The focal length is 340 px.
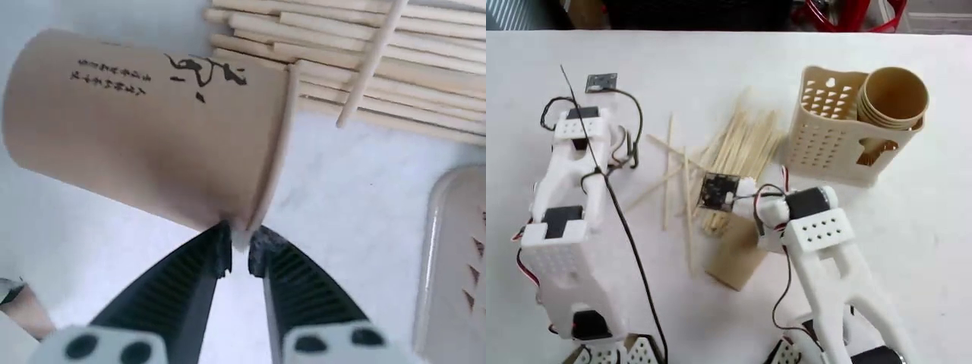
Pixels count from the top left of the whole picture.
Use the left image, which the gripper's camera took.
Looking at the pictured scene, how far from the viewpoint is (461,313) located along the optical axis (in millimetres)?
180

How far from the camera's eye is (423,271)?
0.679 ft

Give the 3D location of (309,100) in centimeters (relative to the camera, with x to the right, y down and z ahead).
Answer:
(2.8, -3.9, 16.1)

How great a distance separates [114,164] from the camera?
0.13 meters

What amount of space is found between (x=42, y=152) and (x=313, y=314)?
115 mm

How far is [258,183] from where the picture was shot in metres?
0.13

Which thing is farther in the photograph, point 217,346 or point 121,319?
point 217,346

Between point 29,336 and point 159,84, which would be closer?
point 159,84

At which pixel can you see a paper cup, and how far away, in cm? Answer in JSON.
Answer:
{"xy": [144, 144], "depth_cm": 12.5}

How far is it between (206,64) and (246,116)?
0.03 metres

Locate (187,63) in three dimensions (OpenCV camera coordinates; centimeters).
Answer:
(-2.3, -4.4, 12.7)

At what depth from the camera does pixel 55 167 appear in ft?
0.45

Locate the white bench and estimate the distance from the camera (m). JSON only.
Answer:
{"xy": [365, 190], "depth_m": 0.188}

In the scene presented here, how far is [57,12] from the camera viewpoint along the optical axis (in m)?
0.14

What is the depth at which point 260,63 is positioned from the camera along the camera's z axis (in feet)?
0.50

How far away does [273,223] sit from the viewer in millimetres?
186

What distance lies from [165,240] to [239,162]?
0.254 feet

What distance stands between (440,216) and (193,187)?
14.5 centimetres
